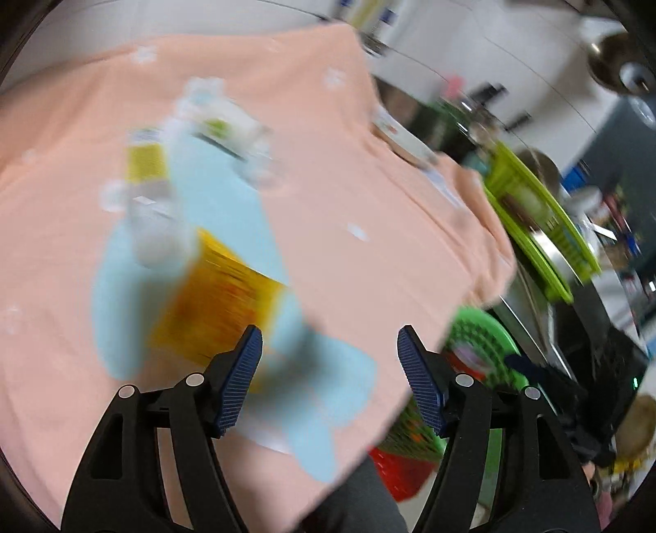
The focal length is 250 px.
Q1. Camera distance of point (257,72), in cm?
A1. Estimated at 33.5 centimeters.

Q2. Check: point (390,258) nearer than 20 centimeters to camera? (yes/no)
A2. no

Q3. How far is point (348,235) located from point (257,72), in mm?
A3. I'd say 341 millimeters.

